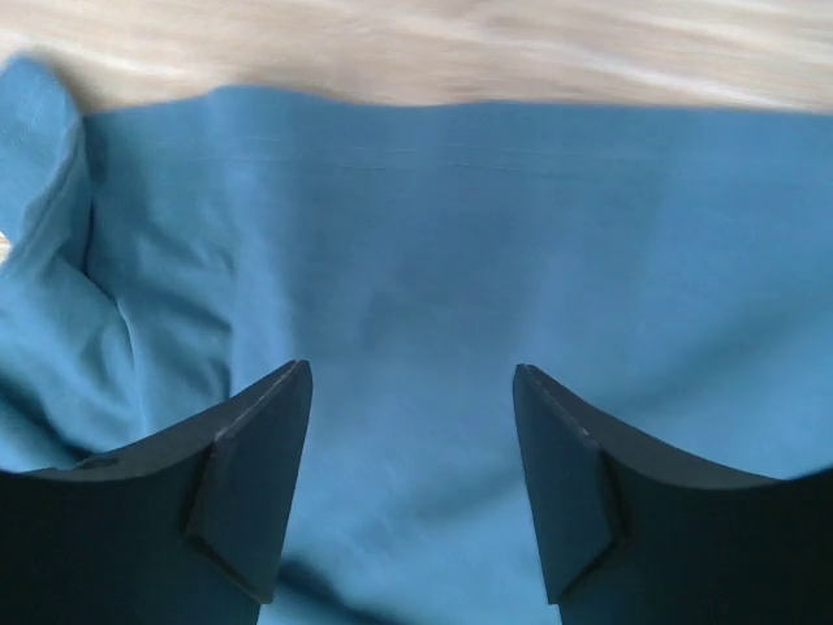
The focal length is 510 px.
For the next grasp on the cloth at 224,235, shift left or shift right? left
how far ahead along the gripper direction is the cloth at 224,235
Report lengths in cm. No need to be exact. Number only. 7
